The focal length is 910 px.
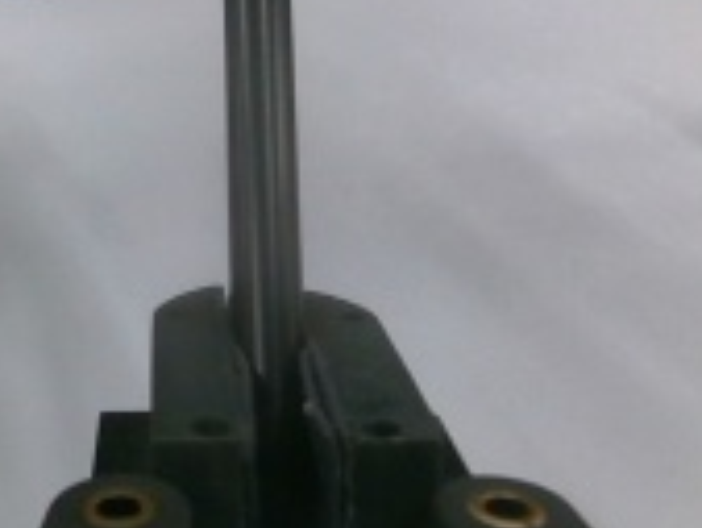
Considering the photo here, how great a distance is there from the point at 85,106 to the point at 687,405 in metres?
0.247

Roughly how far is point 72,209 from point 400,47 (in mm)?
156

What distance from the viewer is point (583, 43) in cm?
37.8

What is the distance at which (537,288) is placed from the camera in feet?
0.863

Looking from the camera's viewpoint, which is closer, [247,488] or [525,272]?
[247,488]

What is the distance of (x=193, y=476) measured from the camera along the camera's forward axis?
7.4cm

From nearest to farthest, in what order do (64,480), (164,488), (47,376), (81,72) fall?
(164,488)
(64,480)
(47,376)
(81,72)

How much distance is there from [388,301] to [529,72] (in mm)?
142

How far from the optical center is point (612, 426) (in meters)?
0.224

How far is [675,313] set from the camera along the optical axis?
0.833ft

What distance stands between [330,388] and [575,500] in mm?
140

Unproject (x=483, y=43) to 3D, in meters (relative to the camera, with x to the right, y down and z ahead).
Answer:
(0.051, -0.088, 0.383)

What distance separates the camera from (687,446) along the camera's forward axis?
0.718 feet

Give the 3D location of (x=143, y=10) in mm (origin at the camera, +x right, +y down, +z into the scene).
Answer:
(-100, -122, 431)

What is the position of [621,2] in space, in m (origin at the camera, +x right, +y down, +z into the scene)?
(0.108, -0.107, 0.405)

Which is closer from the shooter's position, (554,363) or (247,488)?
(247,488)

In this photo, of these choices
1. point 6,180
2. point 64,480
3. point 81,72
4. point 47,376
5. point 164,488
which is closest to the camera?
point 164,488

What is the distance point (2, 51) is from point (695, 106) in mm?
289

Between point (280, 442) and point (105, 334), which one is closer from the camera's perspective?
point (280, 442)

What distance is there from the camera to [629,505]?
0.206 m

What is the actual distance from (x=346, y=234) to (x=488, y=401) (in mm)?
77

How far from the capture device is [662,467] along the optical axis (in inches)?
8.42

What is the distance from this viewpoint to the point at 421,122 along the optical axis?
33.7 cm
